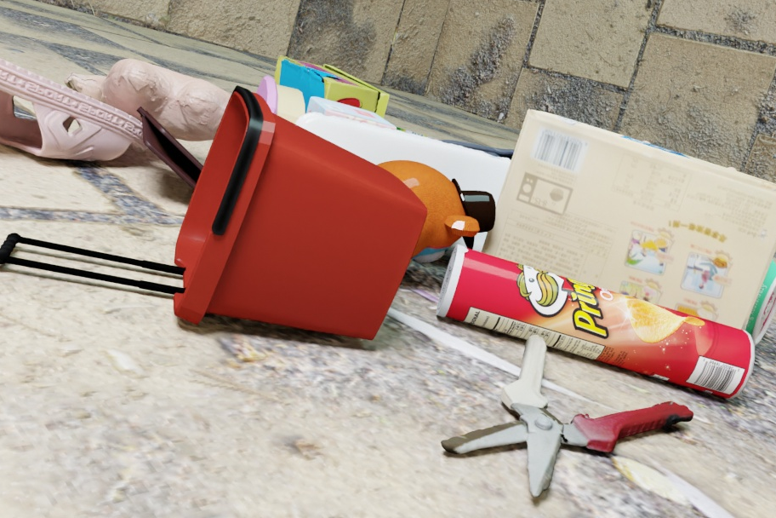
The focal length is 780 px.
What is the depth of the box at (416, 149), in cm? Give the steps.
Opposite edges: (296, 119), (504, 178)
True size parallel to the image plane ≈ 19.4 cm
Size in pixels = √((504 − 296)² + (178 − 119)²) = 216 px
Depth = focal length × true size / size in pixels = 780 × 19.4 / 216 = 70.1 cm
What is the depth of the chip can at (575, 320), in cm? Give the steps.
Opposite edges: (443, 277), (752, 372)
True size parallel to the image plane ≈ 22.7 cm
Size in pixels = √((752 − 443)² + (372 − 277)²) = 323 px
Depth = focal length × true size / size in pixels = 780 × 22.7 / 323 = 54.8 cm
